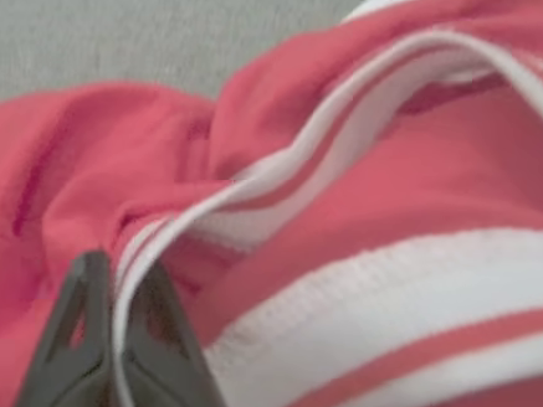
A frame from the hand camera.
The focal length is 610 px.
<question>Point <152, 40> vs point <439, 109>: is the first one farther from the camera?
1) Yes
2) No</question>
<answer>1</answer>
<question>Point <338, 56> vs point <25, 77>: is the first one farther from the camera?
1) Yes
2) No</question>
<answer>2</answer>
<question>How far back from the lens is point <199, 16>?
1) 0.335 m
2) 0.528 m
3) 0.833 m
4) 0.212 m</question>
<answer>4</answer>
<question>Estimate how far from the lens point <50, 31> is.
1) 0.211 m
2) 0.136 m</question>
<answer>1</answer>
